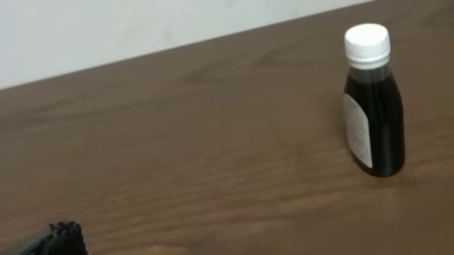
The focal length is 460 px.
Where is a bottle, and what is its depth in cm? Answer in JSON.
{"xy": [375, 124], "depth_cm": 31.9}
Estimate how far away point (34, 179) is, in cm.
41.7
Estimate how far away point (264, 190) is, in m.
0.35
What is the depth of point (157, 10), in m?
0.58
